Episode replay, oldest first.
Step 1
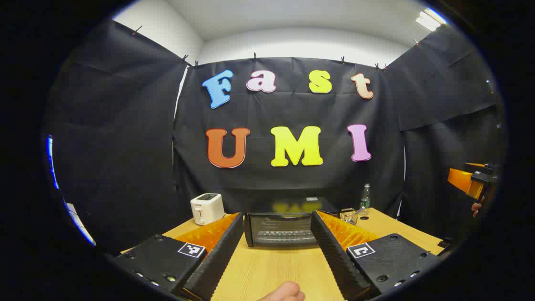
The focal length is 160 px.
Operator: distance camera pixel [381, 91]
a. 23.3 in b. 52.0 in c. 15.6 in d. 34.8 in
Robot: d
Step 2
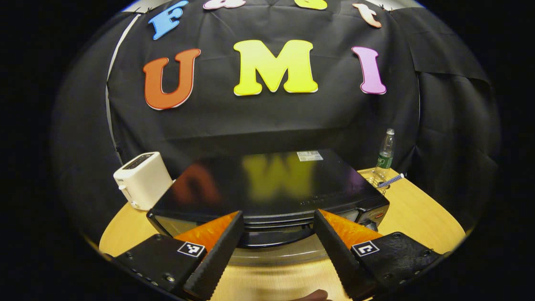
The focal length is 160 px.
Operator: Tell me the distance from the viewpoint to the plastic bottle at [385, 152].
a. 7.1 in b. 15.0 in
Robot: b
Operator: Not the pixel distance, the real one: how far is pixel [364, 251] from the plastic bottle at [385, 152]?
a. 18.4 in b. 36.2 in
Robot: a
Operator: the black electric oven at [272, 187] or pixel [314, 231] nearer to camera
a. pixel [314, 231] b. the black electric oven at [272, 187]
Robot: a
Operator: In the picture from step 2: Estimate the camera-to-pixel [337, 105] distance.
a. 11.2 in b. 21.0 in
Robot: b
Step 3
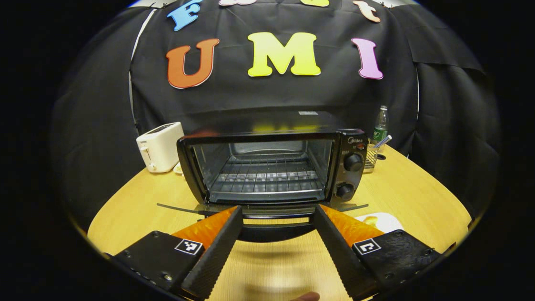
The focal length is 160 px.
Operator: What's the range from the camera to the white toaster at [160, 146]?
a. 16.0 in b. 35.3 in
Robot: a
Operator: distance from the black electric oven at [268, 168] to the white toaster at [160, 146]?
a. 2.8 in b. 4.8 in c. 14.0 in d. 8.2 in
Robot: c
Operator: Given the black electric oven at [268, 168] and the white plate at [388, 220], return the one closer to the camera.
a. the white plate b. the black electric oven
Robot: a
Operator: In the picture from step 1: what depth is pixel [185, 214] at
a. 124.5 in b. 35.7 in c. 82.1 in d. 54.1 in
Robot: b
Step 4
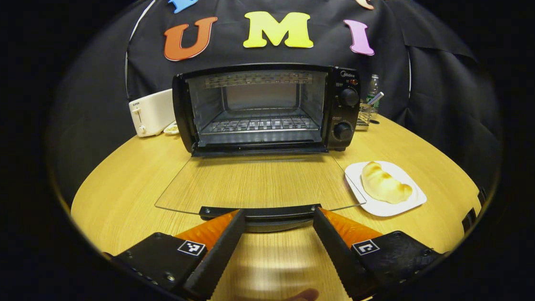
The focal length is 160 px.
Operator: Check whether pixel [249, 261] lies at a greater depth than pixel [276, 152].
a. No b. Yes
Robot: a
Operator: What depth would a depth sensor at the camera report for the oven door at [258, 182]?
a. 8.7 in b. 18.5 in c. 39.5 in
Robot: a
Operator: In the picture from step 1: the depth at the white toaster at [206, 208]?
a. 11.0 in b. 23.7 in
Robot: b
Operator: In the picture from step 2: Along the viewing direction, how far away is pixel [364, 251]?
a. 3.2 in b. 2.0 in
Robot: b
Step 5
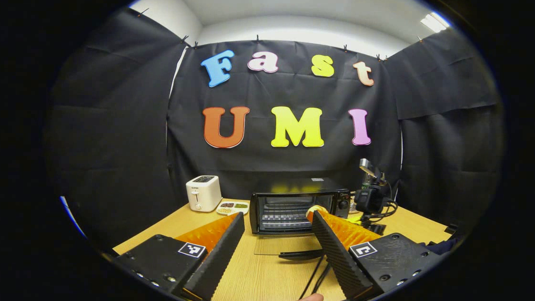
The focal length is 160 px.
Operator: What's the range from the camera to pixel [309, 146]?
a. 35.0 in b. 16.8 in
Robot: a
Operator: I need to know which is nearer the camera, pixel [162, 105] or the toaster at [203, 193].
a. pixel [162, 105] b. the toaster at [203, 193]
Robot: b
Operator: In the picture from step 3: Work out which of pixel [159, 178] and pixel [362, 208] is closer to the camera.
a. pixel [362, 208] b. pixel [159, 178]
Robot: a
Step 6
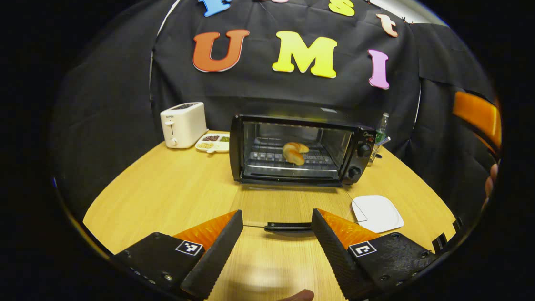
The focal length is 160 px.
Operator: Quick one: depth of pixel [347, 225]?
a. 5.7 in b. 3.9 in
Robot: b
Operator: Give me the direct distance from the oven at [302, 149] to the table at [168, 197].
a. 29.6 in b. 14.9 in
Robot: b
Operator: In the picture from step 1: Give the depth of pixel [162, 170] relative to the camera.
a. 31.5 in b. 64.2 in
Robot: a
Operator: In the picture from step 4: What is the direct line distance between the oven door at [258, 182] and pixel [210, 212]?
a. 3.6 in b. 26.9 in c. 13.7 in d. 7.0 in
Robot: a
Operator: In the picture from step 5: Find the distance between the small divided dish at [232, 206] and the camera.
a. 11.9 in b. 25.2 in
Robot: b
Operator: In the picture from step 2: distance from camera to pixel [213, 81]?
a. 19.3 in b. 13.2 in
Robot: a
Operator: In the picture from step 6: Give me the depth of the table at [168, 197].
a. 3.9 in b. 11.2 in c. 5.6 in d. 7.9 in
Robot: b
